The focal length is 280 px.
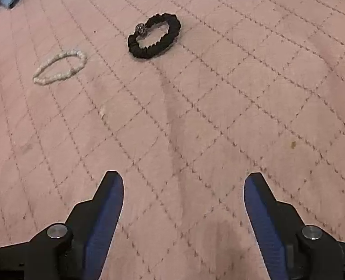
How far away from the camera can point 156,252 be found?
0.555 ft

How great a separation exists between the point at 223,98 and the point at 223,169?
2.30 inches

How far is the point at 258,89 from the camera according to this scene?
203 mm

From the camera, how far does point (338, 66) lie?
0.617ft

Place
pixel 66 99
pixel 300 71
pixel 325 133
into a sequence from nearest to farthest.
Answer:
1. pixel 325 133
2. pixel 300 71
3. pixel 66 99

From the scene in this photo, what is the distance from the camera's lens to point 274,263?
0.075 m

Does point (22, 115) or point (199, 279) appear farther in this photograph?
point (22, 115)

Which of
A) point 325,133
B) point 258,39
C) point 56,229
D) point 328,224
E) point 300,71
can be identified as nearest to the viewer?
point 56,229

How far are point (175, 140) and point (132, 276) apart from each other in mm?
102

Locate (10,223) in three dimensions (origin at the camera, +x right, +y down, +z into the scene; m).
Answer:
(-0.145, 0.079, 0.210)

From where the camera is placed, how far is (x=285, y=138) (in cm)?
17.9

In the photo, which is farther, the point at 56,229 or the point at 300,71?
the point at 300,71

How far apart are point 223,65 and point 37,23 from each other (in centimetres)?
31.4

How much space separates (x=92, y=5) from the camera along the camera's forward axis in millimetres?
338

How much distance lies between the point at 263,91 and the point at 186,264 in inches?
5.33

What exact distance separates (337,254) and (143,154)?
0.525 feet

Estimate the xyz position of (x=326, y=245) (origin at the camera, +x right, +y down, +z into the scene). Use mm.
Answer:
(45, 33, 69)

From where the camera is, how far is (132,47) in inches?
10.27

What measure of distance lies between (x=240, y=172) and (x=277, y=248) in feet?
0.344

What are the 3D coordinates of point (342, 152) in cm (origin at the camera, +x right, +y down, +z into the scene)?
(11.3, 1.1, 16.0)

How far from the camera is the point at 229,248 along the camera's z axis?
157 mm

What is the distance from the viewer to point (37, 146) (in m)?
0.245

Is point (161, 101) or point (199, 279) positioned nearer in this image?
point (199, 279)
